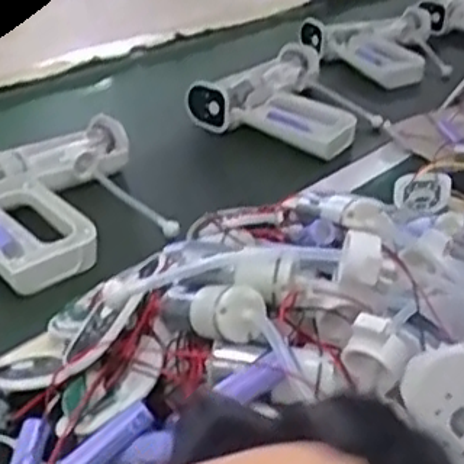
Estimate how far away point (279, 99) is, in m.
0.962
